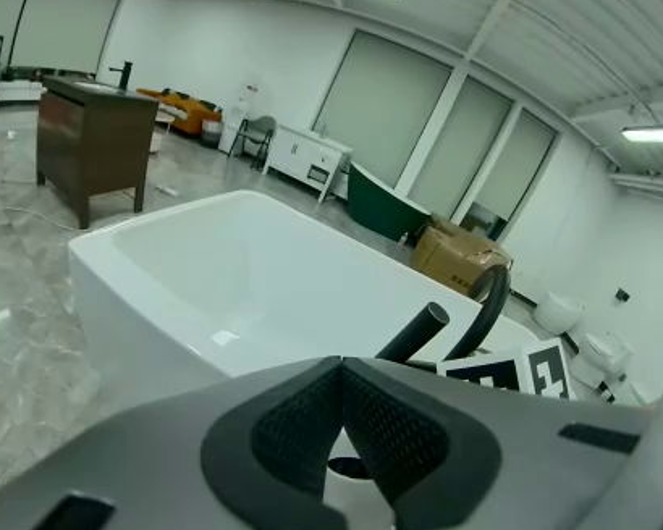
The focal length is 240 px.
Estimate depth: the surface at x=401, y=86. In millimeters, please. It's 2911 millimeters away.
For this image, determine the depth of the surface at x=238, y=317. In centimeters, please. I'd say 97.5 centimeters.
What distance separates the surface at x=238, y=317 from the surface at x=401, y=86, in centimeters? 368.4 centimeters or so.
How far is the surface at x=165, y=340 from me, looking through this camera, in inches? Depth: 13.9 inches.
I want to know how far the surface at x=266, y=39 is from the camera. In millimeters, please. Its depth is about 2967 millimeters.
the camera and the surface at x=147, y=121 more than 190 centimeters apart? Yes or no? No
